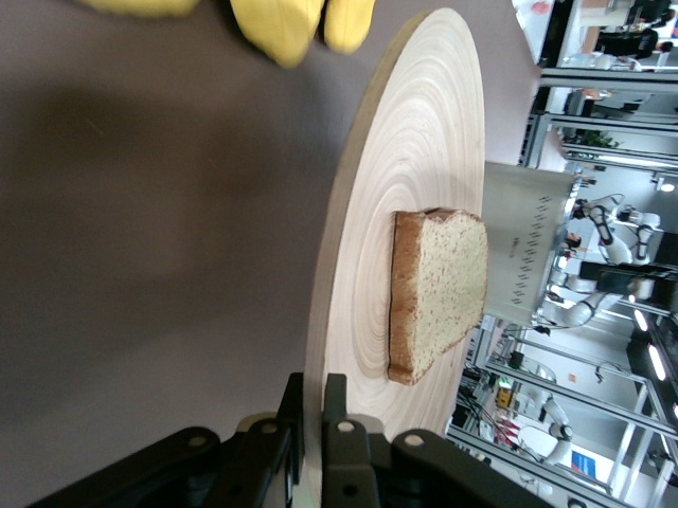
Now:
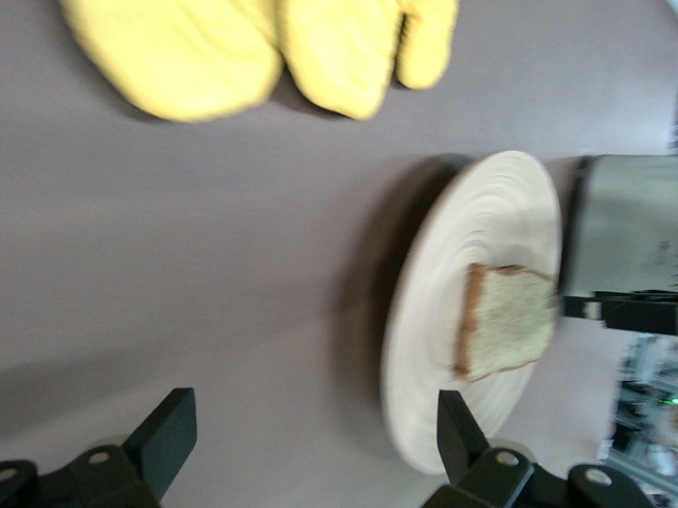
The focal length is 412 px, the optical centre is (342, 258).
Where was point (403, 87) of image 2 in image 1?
[327, 48]
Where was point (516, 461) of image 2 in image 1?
on the gripper
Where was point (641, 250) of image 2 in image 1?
[500, 245]
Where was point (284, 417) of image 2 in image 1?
[173, 381]
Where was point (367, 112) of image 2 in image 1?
[290, 58]
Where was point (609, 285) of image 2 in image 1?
hidden
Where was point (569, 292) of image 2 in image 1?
hidden
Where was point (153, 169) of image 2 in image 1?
[37, 55]
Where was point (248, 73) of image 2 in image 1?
out of view
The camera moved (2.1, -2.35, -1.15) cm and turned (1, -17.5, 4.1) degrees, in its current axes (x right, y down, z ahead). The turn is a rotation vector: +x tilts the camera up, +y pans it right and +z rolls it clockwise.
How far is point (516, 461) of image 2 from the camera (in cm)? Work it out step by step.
In image 1: it moves with the camera, so can't triangulate
Depth by eye: about 10.2 cm
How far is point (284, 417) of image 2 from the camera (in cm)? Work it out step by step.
In image 1: (173, 381)
Lens distortion: small
Corrected for the turn = (173, 381) rotated by (-1, 17.5, -4.1) degrees = (315, 387)
Disparity in x = 315 - 284 = 31 px
Pixels from centre = 315 - 342 = -27 px
Depth = (focal length * move right - pixels from centre * move ahead) / disparity = (412 * 2.1 - (-27) * (-1.15)) / 31 = (865.2 - 31.05) / 31 = 834.15 / 31 = 26.9 cm
